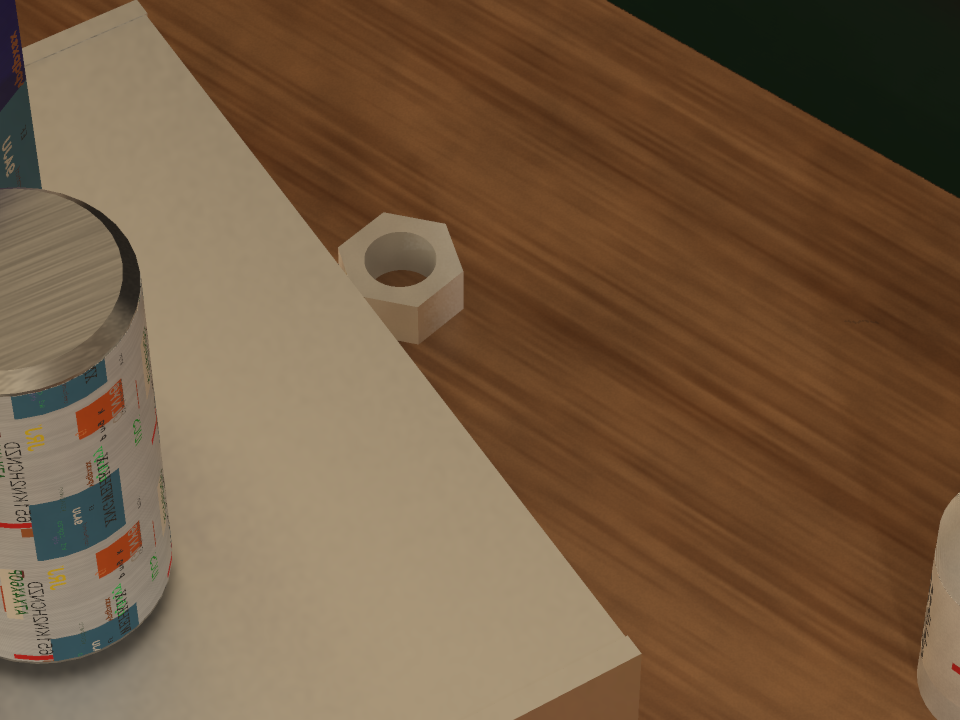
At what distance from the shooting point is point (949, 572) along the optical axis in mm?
1137

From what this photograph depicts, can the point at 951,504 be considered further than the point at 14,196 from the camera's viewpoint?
Yes

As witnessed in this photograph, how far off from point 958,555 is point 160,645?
0.27 meters

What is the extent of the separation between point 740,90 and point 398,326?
169mm

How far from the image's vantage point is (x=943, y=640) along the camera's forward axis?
116.1cm

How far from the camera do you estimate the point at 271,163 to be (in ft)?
4.40

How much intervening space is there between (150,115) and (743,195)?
291 millimetres

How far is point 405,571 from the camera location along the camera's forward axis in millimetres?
1008

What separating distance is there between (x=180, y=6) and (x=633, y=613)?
1.042 feet

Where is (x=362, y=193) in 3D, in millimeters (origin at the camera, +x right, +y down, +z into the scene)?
(-42, -59, 1332)

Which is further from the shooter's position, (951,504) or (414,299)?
(414,299)

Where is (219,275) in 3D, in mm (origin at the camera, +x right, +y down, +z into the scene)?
(-74, -24, 1073)

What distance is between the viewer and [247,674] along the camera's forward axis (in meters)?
0.99

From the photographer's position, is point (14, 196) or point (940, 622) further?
point (940, 622)

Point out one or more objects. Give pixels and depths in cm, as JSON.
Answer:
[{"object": "nut", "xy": [409, 253], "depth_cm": 130.2}]

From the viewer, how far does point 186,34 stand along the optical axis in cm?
138.1

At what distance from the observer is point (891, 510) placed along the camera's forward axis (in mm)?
1243

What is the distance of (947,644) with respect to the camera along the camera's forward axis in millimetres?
1160
